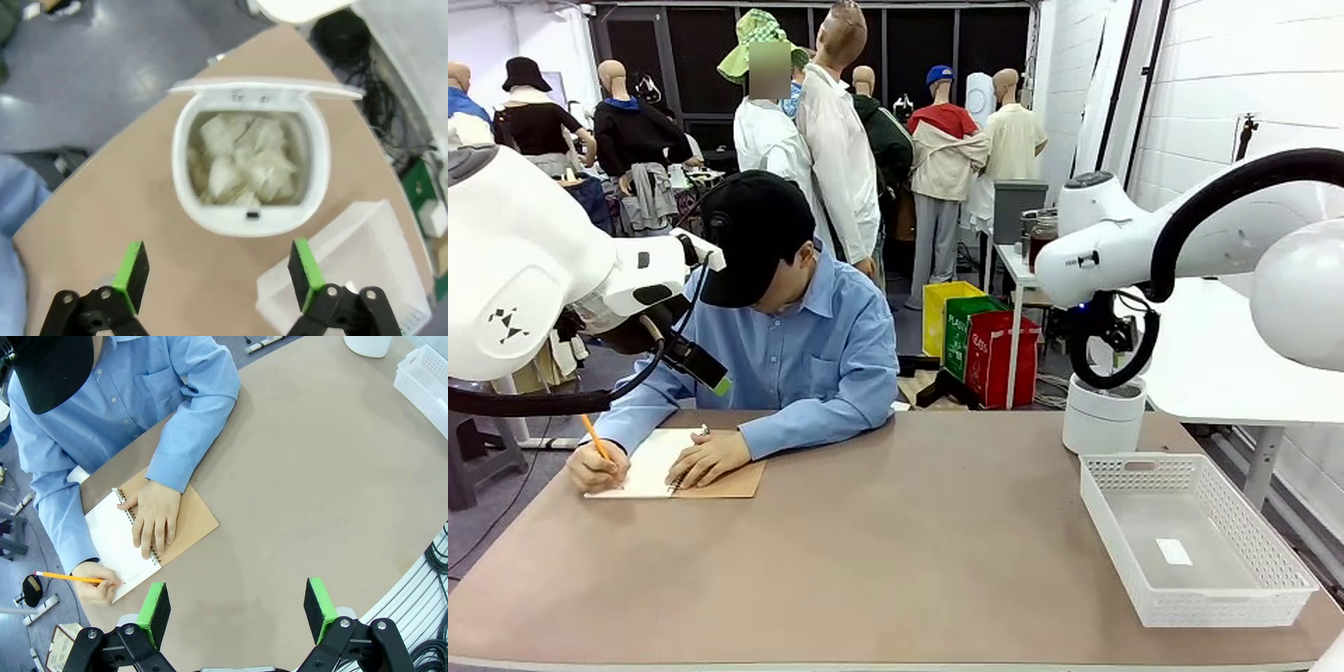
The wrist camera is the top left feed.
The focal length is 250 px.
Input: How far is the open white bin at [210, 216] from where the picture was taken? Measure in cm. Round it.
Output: ~21 cm
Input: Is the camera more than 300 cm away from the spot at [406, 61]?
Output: no
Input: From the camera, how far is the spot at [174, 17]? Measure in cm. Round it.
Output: ~119 cm
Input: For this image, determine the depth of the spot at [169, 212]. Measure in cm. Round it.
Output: ~34 cm
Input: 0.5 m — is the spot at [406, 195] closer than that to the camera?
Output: no
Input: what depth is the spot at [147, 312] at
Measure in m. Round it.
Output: ~0.35 m
